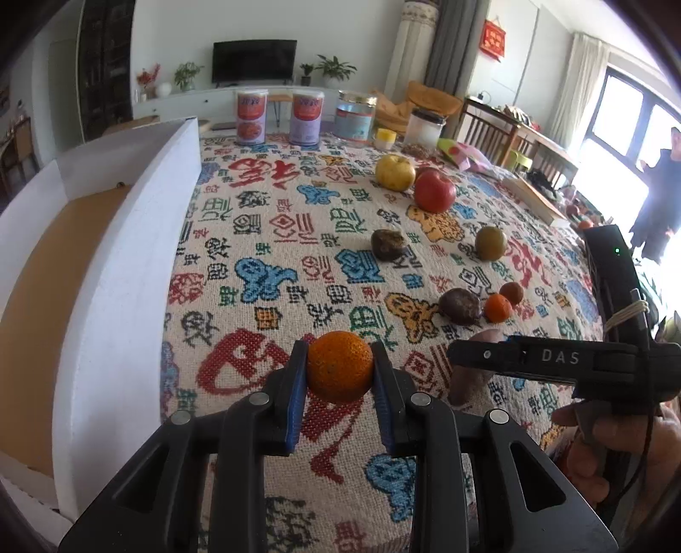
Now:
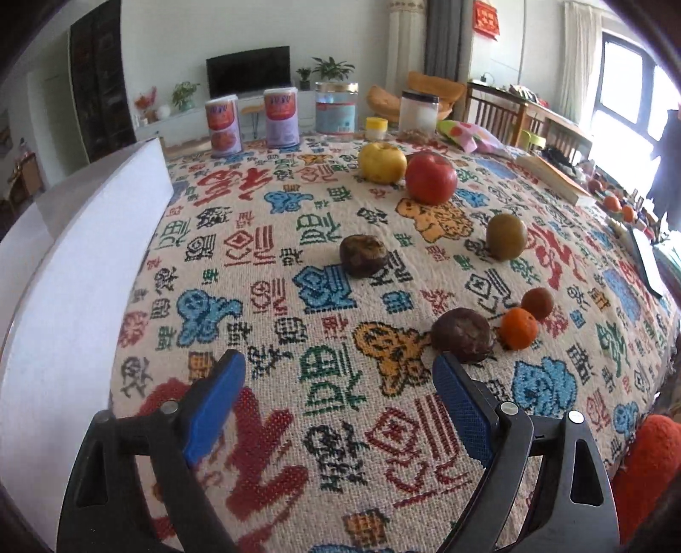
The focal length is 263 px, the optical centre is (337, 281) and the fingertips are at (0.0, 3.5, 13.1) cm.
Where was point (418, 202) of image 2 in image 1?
[422, 209]
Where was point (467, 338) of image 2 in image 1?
[465, 307]
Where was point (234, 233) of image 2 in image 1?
[277, 216]
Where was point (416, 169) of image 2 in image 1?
[424, 183]
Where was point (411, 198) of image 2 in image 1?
[417, 205]
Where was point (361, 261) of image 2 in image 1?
[388, 249]
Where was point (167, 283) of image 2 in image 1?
[219, 250]
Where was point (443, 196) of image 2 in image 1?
[443, 207]
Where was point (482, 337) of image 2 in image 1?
[474, 308]
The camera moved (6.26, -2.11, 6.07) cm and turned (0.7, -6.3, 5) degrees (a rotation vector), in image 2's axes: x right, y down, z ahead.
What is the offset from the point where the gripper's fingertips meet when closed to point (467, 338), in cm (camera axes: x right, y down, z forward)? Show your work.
In image 1: (465, 307)
Lens distortion: too large to triangulate
Estimated depth ≈ 15.0 cm
Right of the camera ≈ 8.3 cm
Down from the camera ≈ 3.6 cm
From the fingertips = (right, down, depth) − fingertips = (8.3, 3.6, 15.0) − (0.0, 3.5, 13.1) = (8.3, 0.1, 1.9) cm
Would closing now pinch that exact spot? no
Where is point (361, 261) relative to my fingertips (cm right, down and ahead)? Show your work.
In image 1: (388, 249)
Lens distortion: small
Corrected for the turn = (388, 249) rotated by (-0.7, 6.3, -5) degrees = (416, 246)
Shift in x = 416 − 361 = 55 px
Pixels from centre = 416 − 337 = 79 px
Depth = (focal length × move right − pixels from centre × move ahead) / shift = (263 × 6.26 − 79 × 6.07) / 55 = (1646.38 − 479.53) / 55 = 1166.85 / 55 = 21.2 cm
Right of the camera = (x − centre x) × depth / focal length = (361 − 337) × 21.2 / 263 = 1.9 cm
Down from the camera = (y − centre y) × depth / focal length = (261 − 281) × 21.2 / 263 = -1.6 cm
From the fingertips = (right, down, depth) − fingertips = (1.9, -1.6, 21.2) − (0.0, 3.5, 13.1) = (1.9, -5.1, 8.1) cm
Would closing now pinch that exact spot? no
